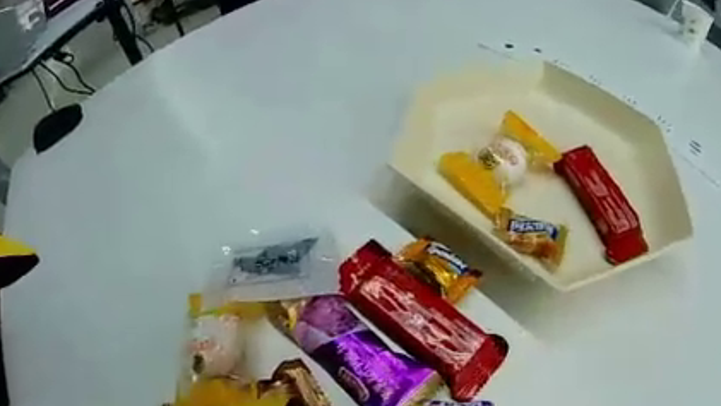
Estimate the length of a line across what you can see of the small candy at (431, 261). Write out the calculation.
Actual size ≈ 3.8 cm
Edges: (410, 245), (468, 288)
Size in pixels = √((468 - 410)² + (288 - 245)²) = 72 px
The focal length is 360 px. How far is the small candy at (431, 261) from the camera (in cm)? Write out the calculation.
Distance = focal length × actual size / size in pixels = 360 × 3.8 / 72 = 19.0 cm
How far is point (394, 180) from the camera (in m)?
0.231
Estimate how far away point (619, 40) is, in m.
0.341
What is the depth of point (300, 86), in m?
0.321
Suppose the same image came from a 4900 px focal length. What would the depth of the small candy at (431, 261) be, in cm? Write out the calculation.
Distance = focal length × actual size / size in pixels = 4900 × 3.8 / 72 = 258.6 cm
